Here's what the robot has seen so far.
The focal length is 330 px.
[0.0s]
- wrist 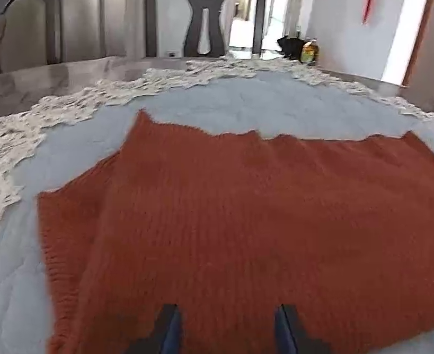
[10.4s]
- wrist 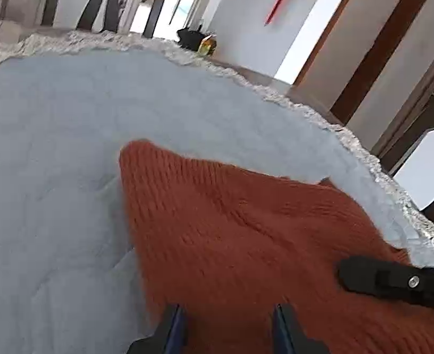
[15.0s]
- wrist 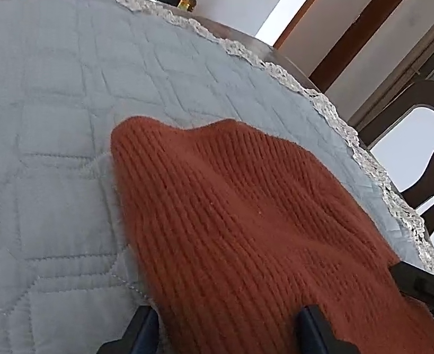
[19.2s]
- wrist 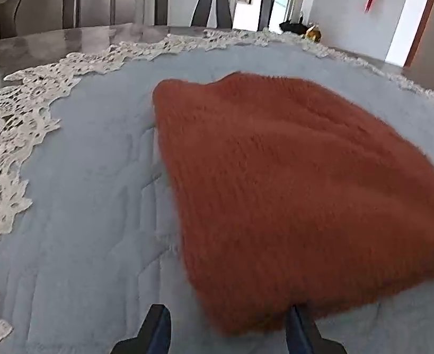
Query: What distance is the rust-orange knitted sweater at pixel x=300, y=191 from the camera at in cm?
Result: about 14.0 centimetres
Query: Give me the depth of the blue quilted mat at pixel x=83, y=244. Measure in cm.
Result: about 15.6 centimetres
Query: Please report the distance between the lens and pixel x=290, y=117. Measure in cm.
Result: about 20.7 centimetres
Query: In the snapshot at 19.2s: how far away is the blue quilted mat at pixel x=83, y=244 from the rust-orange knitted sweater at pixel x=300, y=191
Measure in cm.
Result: about 11.1 centimetres
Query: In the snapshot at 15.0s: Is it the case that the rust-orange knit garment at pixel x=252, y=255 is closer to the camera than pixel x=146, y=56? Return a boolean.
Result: true
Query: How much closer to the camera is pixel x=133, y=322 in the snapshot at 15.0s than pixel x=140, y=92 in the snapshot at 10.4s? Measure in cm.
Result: 24.2 centimetres
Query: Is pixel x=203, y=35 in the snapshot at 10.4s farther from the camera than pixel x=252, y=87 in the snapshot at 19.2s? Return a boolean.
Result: true
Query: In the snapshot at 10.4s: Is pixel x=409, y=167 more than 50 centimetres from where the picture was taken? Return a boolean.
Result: true
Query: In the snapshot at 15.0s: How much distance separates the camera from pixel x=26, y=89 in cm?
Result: about 18.0 centimetres
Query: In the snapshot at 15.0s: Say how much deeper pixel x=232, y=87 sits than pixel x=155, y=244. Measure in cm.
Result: about 20.8 centimetres
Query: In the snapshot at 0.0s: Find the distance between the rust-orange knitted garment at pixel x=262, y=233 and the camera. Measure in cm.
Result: about 17.8 centimetres
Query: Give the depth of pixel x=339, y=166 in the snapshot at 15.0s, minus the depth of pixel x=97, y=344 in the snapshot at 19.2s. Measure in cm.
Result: 21.9 centimetres
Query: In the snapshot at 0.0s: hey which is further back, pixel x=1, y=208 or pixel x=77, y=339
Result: pixel x=1, y=208
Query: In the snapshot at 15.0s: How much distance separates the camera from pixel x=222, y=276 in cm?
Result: about 11.1 centimetres
